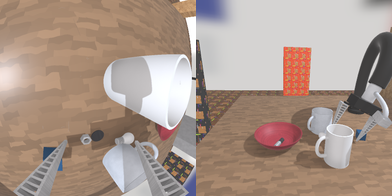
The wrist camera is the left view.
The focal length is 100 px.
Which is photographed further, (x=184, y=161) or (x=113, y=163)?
(x=184, y=161)

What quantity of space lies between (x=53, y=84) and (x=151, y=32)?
22.1cm

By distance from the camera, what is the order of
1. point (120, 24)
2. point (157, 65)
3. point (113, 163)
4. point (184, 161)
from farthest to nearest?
point (184, 161) > point (113, 163) > point (120, 24) > point (157, 65)

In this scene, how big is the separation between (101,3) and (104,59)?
0.344ft

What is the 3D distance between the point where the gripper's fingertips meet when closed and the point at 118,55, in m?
0.139

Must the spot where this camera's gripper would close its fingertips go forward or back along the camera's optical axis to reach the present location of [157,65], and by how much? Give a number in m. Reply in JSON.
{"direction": "back", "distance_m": 0.069}

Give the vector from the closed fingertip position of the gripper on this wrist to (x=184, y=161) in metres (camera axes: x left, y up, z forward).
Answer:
(-1.654, -1.182, 0.860)

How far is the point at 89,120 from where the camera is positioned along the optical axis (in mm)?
150

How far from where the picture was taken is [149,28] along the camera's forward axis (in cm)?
15.0

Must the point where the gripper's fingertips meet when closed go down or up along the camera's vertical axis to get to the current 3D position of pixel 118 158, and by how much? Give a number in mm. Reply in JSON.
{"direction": "down", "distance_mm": 53}

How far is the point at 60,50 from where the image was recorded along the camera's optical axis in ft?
0.353

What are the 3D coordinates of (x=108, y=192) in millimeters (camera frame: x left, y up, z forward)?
(-38, -429, 279)

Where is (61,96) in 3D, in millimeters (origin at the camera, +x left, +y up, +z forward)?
(50, 2, 124)

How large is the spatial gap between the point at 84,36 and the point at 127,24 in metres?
0.087

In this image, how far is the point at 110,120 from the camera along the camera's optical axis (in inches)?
6.51

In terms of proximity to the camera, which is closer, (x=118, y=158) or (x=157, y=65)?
(x=157, y=65)

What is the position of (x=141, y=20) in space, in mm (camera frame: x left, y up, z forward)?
(-89, 163, 138)

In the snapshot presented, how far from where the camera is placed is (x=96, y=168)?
18.9cm

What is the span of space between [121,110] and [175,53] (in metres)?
0.264

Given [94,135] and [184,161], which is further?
[184,161]

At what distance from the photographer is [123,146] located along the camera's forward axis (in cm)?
18.5

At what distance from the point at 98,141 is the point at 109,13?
0.231 meters

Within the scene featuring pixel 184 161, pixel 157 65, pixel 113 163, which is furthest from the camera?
pixel 184 161

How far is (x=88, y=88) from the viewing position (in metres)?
0.136

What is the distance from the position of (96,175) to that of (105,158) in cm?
7.8

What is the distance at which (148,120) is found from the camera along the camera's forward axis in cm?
21.6

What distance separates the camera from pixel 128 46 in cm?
14.2
